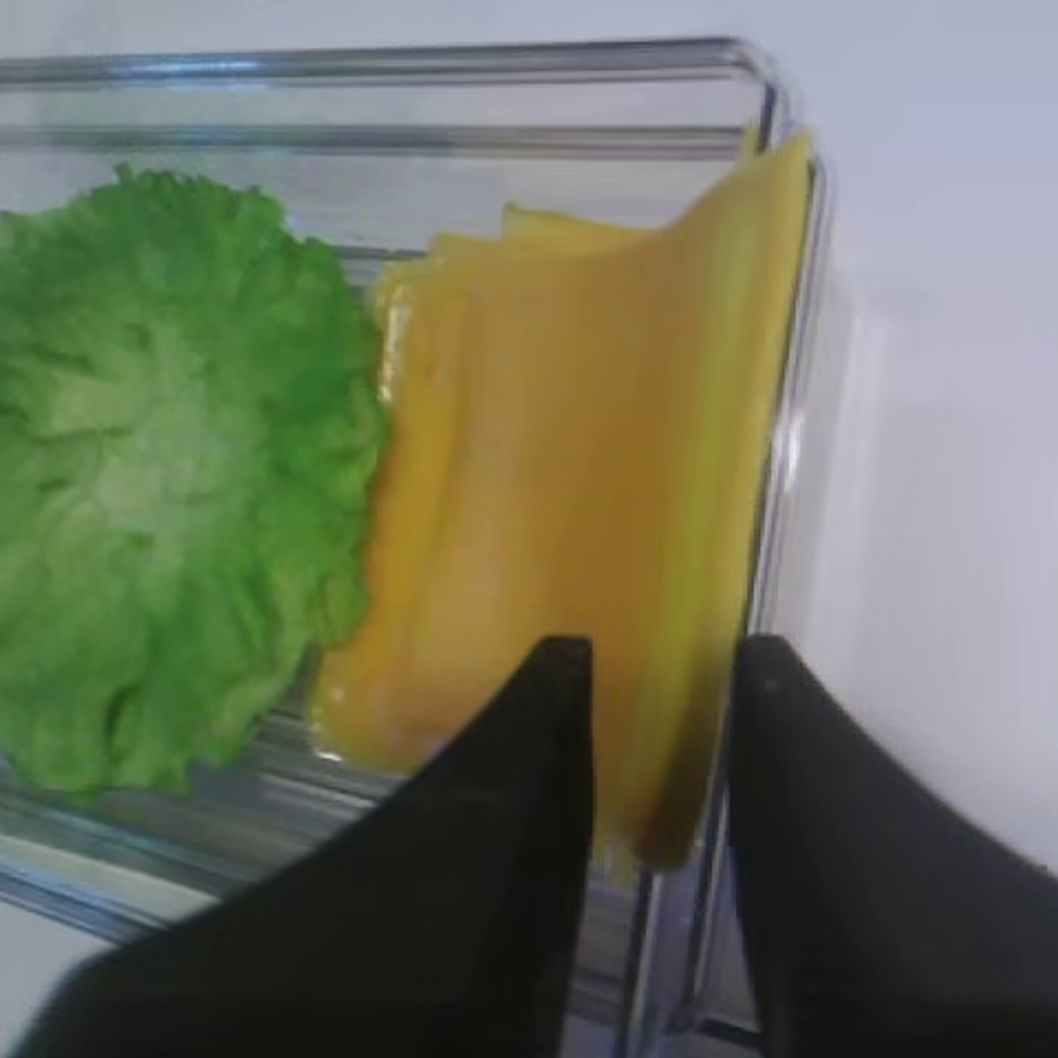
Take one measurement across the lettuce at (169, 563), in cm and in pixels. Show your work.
Real size ≈ 12.0 cm
Opposite edges: (169, 173), (169, 790)
Size in the image = 790 - 173 = 617 px
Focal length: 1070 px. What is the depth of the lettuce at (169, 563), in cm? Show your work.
Distance = focal length · real size / size in the image = 1070 · 12.0 / 617 = 20.8 cm
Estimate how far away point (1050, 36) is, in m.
0.20
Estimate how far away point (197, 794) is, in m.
0.21
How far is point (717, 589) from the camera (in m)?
0.13
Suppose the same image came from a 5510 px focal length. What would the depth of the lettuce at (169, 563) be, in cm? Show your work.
Distance = focal length · real size / size in the image = 5510 · 12.0 / 617 = 107.2 cm
